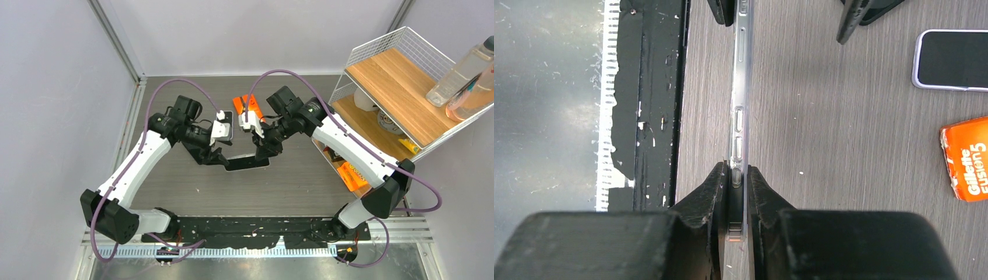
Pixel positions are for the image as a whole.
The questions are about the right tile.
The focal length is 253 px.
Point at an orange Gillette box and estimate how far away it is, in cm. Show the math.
Location: (966, 167)
Opposite edges: (963, 121), (963, 200)
Size in pixels = 200 - 121 = 79 px
Real size ≈ 10.1 cm
Depth = focal length · real size / size in pixels = 253 · 10.1 / 79 = 32.3 cm
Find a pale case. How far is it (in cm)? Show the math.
Location: (952, 58)
Opposite edges: (949, 90), (950, 29)
Size in pixels = √((950 - 949)² + (90 - 29)²) = 61 px
Real size ≈ 7.9 cm
Depth = focal length · real size / size in pixels = 253 · 7.9 / 61 = 32.8 cm
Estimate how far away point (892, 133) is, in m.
0.35
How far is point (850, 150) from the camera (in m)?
0.36
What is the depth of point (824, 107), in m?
0.36
